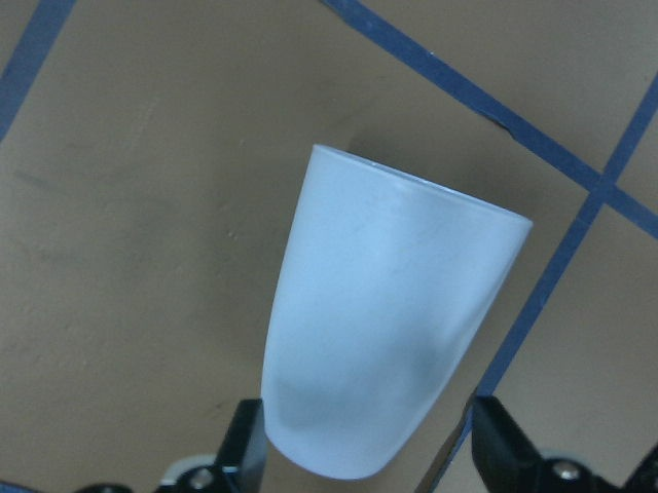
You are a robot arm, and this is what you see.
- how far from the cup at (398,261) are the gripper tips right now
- The fingertips are 5.5 centimeters from the cup at (398,261).
